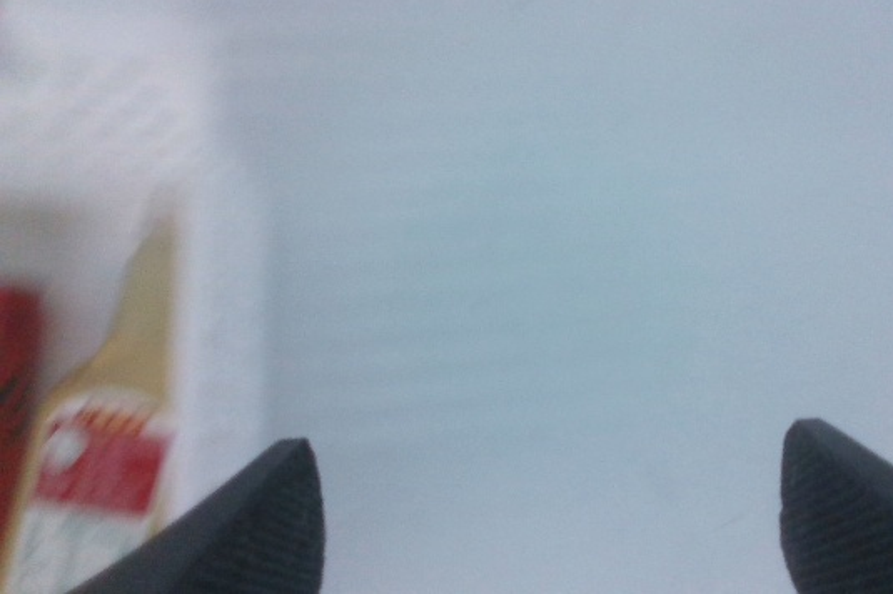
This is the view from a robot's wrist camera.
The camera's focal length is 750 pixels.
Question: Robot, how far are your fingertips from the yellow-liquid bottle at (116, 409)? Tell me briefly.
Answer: Looks like 0.20 metres.

